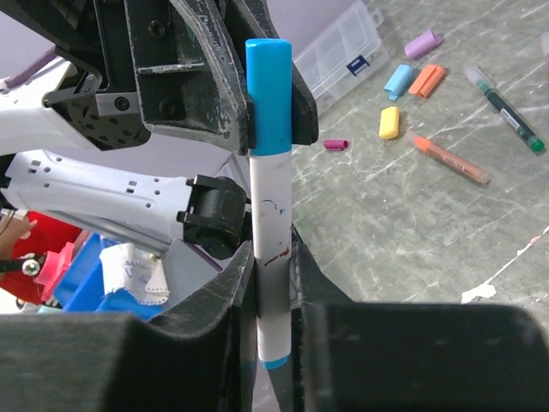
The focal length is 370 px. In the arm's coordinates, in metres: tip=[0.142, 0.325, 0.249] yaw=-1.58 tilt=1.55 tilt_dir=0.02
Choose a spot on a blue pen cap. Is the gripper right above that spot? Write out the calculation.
Blue pen cap: at (401, 79)
Spot straight below the gripper: (502, 366)
Gap right in the picture ≈ -0.002 m
Gap up in the picture ≈ 0.347 m
Picture right, in the arm's axes = (cos(yaw), sin(yaw)) = (cos(-1.58), sin(-1.58)) = (-0.009, -1.000)
Picture up, in the arm's axes = (-sin(yaw), cos(yaw)) = (1.000, -0.009)
Move = gap right × picture right + gap up × picture up = -0.002 × (-0.009, -1.000) + 0.347 × (1.000, -0.009) = (0.347, -0.001) m
Goal = tip + move = (0.142, 0.325) + (0.347, -0.001) = (0.489, 0.324) m
Length of the move = √(0.347² + (-0.001)²) = 0.347 m
Lined up (within 0.02 m)? 0.347 ≥ 0.02, so no
